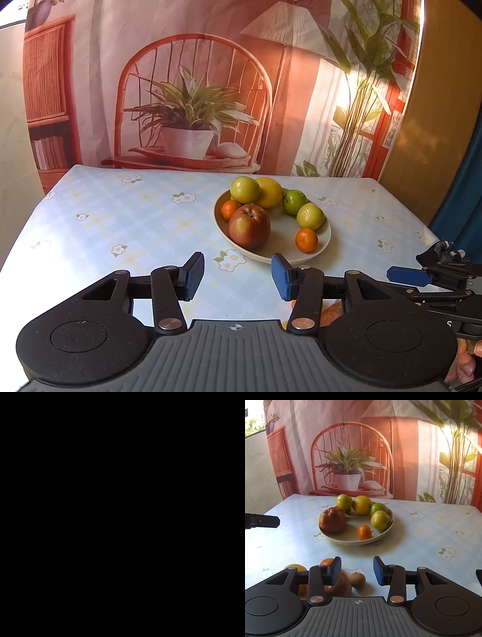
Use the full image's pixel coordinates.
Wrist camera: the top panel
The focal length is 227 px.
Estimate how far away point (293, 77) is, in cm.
50.6
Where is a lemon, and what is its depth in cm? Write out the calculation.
Pixel: (269, 191)
Edges: (268, 208), (269, 178)
Size in the image = sqrt((269 - 268)**2 + (208 - 178)**2) = 30 px
Actual size ~ 5.2 cm
Distance from the camera = focal length * actual size / size in the image = 227 * 5.2 / 30 = 39.3 cm
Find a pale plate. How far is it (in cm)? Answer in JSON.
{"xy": [324, 241], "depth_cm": 33.4}
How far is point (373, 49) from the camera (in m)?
0.463
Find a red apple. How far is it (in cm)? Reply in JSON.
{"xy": [248, 229], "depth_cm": 29.0}
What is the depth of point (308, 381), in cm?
3.8
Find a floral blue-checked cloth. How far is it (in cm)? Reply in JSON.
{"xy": [121, 217], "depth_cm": 34.3}
